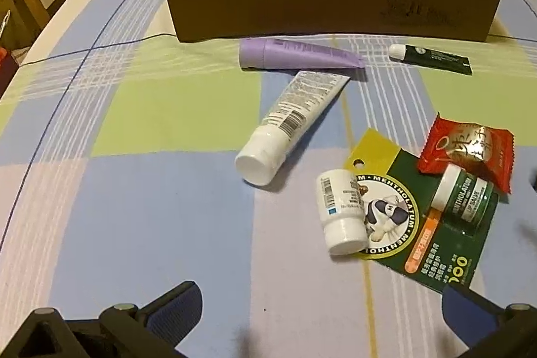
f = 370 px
(1) The red snack packet at (482, 151): which way does the white tube at (309, 93) have to move to get there, right or left?
Solution: Right.
(2) Horizontally, relative to the small bottle at (340, 204), is the purple tube at (257, 52) left or right in the picture?
Solution: Left.
(3) Based on the photo, is the small bottle at (340, 204) too wide to grip with fingers that open to 0.06 meters?
Solution: No.
